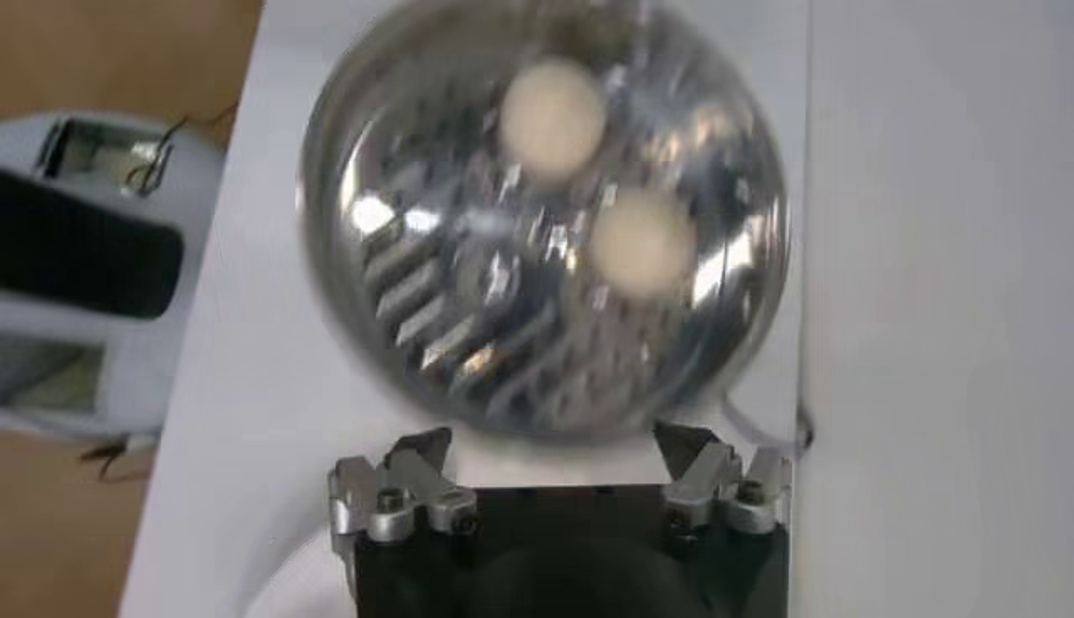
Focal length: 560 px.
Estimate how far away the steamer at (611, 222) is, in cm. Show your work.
True size: about 28.8 cm
Edge pixels: (304, 222), (787, 222)
Apparent size = 787 - 304 = 483 px
Distance = focal length * true size / apparent size = 560 * 28.8 / 483 = 33.4 cm
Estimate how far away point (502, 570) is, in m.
0.136
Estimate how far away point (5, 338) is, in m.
0.910
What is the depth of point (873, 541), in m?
0.529
